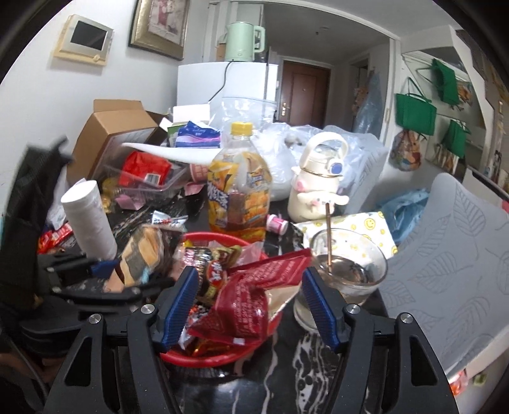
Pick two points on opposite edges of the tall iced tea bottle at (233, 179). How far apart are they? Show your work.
Actual size ~ 10.0 cm
Edge pixels: (207, 176), (272, 184)
Apparent size = sqrt((272 - 207)**2 + (184 - 176)**2) = 65 px
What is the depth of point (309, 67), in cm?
276.1
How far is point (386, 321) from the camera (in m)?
0.069
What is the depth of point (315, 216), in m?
0.359
